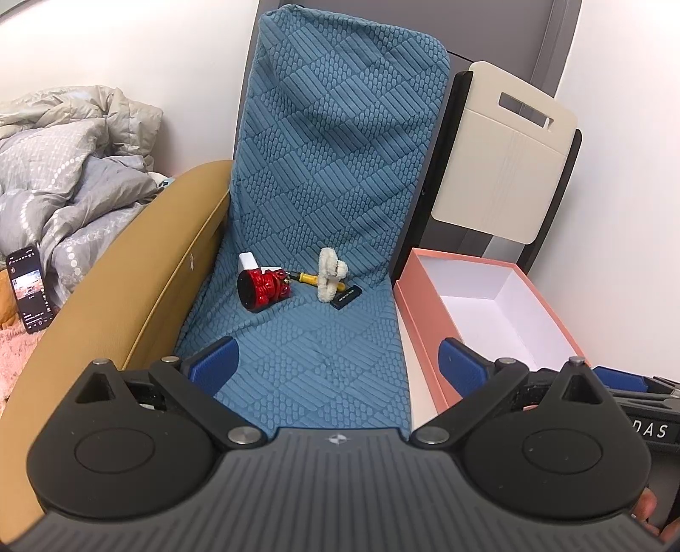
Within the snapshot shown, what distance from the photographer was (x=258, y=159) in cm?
56.2

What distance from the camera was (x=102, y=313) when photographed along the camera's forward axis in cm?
29.4

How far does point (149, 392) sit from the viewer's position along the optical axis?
0.081 meters

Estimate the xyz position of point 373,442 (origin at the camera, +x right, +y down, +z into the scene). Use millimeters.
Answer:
(6, 34, 60)

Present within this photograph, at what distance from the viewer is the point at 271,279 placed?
1.854ft

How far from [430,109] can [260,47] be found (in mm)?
327

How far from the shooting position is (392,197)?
0.614m

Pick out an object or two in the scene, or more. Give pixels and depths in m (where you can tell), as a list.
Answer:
- blue-covered seat [306,365]: 0.504 m
- white block [247,259]: 0.601 m
- small black bar [347,297]: 0.653 m
- red figurine [264,289]: 0.550 m
- open pink box [419,310]: 0.594 m
- lit phone [30,289]

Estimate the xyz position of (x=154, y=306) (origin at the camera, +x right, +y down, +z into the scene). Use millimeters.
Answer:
(-229, 39, 343)

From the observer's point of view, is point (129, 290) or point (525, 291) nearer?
point (129, 290)

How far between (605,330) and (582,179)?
40.5cm

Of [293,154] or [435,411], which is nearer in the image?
[435,411]

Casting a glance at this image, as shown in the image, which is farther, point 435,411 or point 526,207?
point 526,207

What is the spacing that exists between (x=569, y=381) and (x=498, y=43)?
110.8 cm

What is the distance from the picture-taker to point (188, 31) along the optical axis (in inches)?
25.73

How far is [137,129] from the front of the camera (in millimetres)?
708

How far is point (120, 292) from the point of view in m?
0.325

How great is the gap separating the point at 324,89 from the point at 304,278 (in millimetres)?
367
